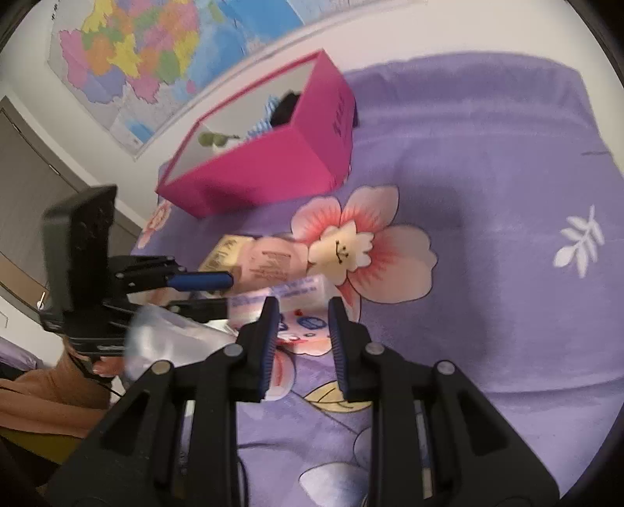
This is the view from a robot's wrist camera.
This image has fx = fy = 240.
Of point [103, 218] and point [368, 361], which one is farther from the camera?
point [103, 218]

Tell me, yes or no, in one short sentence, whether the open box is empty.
No, there are things inside it.

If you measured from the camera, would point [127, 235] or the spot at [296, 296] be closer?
spot at [296, 296]

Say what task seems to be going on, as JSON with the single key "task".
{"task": "handling small packaged items on a table with hand-held grippers"}

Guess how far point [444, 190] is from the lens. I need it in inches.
6.9

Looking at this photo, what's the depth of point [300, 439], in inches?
5.1

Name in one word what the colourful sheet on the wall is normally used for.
Geography

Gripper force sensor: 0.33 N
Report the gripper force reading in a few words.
0.33 N

